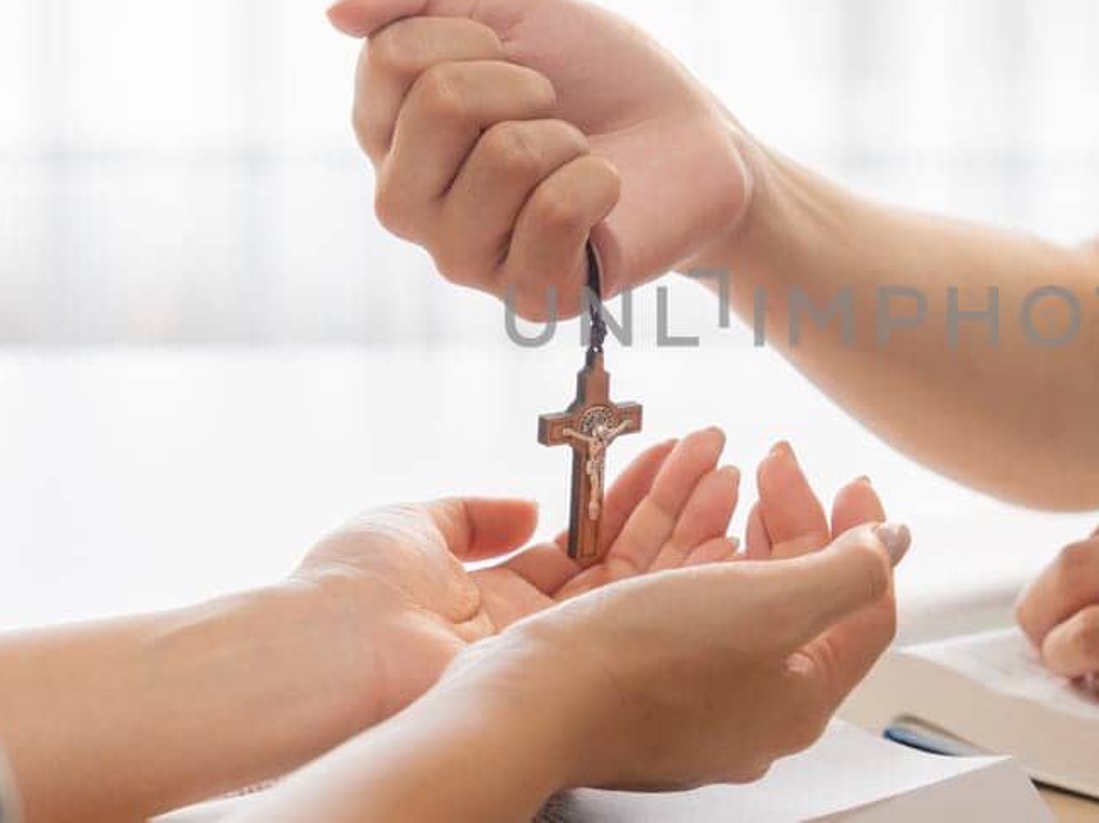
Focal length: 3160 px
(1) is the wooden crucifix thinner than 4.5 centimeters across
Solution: yes
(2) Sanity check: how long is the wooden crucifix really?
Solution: around 8.3 centimeters
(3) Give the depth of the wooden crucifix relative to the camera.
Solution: around 83.0 centimeters
